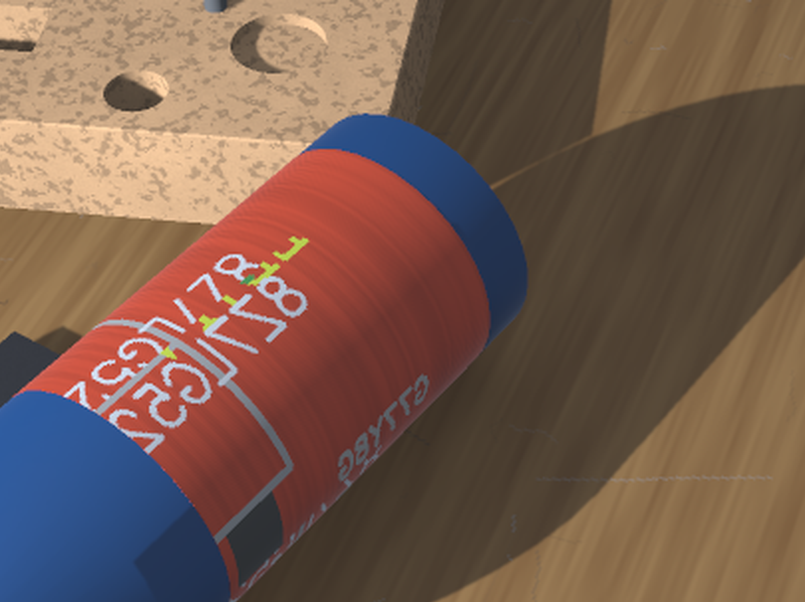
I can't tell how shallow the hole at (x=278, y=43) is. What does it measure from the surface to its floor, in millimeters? 4 millimeters.
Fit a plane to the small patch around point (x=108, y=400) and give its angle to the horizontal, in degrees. 2°.
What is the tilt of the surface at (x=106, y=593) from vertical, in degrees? 29°.
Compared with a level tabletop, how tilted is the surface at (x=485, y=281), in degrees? 72°.
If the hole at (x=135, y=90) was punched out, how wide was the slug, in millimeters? 16 millimeters.
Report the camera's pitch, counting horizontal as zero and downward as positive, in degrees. 45°.
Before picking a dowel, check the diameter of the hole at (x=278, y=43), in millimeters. 25 millimeters.
